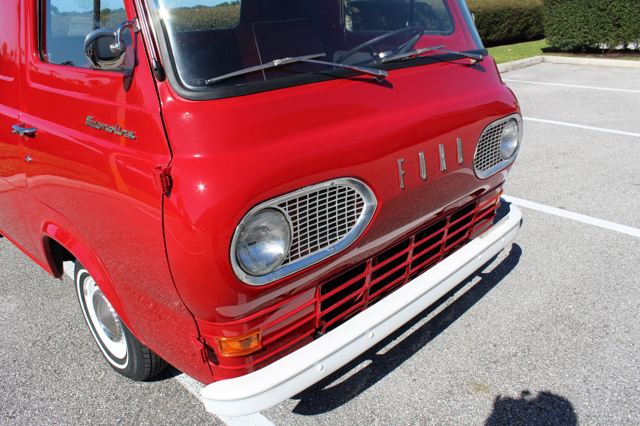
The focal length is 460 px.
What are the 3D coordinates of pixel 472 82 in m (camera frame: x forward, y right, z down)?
(2.36, 0.78, -0.67)

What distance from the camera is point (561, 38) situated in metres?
12.7

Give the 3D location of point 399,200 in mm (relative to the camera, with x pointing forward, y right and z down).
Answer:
(1960, 337, -54)

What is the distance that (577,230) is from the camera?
148 inches

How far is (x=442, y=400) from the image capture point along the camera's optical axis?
226 centimetres

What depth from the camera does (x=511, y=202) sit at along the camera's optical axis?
4230mm

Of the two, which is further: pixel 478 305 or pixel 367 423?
pixel 478 305

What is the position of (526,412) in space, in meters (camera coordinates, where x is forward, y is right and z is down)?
(2.17, 0.96, 0.93)

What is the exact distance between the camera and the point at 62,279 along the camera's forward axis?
3.34 metres

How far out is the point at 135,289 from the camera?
1.88 m

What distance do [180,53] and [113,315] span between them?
1399 millimetres

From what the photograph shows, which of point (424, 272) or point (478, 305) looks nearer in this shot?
point (424, 272)

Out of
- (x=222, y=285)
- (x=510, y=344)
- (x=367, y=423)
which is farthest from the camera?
(x=510, y=344)

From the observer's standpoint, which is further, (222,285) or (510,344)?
(510,344)

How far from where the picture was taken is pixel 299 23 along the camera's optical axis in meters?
2.16

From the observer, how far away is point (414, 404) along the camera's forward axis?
2240 mm

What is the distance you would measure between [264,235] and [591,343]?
2.05 meters

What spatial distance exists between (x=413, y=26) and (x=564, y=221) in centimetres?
232

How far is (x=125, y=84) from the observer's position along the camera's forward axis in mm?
1727

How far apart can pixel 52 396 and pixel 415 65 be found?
2.45 meters

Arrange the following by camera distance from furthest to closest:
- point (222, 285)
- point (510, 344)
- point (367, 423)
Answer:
point (510, 344)
point (367, 423)
point (222, 285)

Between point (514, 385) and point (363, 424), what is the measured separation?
803 millimetres

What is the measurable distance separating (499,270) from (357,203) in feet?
6.17
